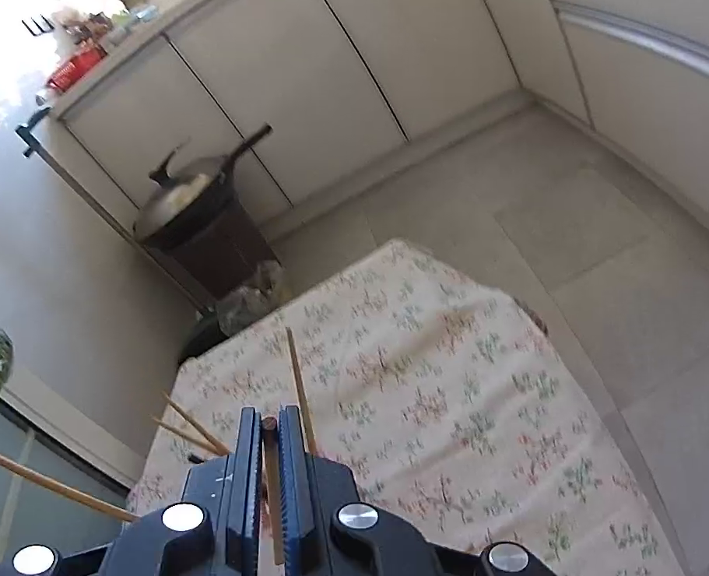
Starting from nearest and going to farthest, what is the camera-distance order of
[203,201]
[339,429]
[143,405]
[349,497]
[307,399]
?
1. [349,497]
2. [339,429]
3. [307,399]
4. [143,405]
5. [203,201]

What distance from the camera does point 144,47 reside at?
108.9 cm

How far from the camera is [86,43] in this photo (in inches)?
55.47

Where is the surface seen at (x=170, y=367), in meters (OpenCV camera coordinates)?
(-0.477, 0.208, 1.172)

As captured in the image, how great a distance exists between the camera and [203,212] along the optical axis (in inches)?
44.10

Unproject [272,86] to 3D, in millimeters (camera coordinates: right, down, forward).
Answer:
(-211, -559, 1233)

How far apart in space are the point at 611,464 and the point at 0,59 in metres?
1.580

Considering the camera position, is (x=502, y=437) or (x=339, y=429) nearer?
(x=502, y=437)

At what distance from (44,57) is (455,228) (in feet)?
4.551

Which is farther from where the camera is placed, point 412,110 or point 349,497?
point 412,110

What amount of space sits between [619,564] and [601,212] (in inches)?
32.71

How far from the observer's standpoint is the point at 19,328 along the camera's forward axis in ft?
2.411

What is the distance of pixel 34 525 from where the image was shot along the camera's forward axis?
1.601 ft

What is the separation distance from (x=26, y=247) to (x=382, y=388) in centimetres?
80.0

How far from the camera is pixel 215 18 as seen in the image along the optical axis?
108.7cm

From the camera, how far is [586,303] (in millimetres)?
842

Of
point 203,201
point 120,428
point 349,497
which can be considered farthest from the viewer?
point 203,201

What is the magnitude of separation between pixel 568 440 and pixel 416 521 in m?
0.172

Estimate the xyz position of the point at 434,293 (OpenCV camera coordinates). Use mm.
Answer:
(110, 7, 653)

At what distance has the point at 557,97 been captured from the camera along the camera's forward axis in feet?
3.727

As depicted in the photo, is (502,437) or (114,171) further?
(114,171)

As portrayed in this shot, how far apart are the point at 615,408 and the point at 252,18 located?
1.203m

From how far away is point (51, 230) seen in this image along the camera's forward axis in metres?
0.949
